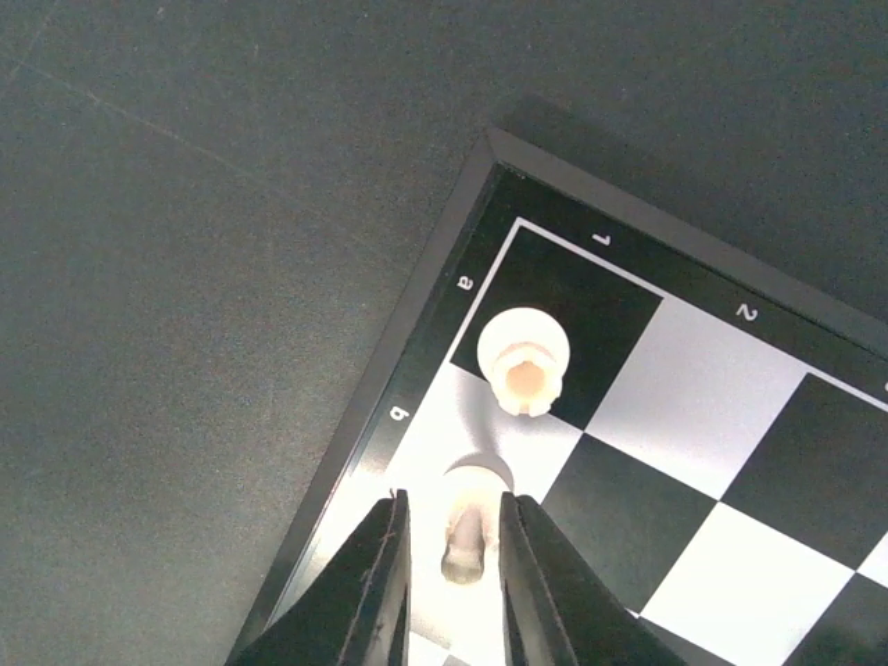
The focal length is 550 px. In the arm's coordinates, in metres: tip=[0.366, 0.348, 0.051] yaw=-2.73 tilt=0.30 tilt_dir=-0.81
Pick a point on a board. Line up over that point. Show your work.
Board: at (708, 457)
Going straight down, the gripper lands at: (454, 523)
Gap right in the picture ≈ 0.050 m
Gap up in the picture ≈ 0.004 m
Picture right, in the arm's axes = (cos(yaw), sin(yaw)) = (cos(-2.73), sin(-2.73)) = (-0.916, -0.400)
Picture up, in the arm's axes = (-sin(yaw), cos(yaw)) = (0.400, -0.916)
Move = gap right × picture right + gap up × picture up = 0.050 × (-0.916, -0.400) + 0.004 × (0.400, -0.916) = (-0.044, -0.024) m
Target = tip + move = (0.366, 0.348) + (-0.044, -0.024) = (0.322, 0.324) m
Distance to move = √((-0.044)² + (-0.024)²) = 0.050 m
Lined up to begin with (within 0.02 m)? 0.050 ≥ 0.02, so no
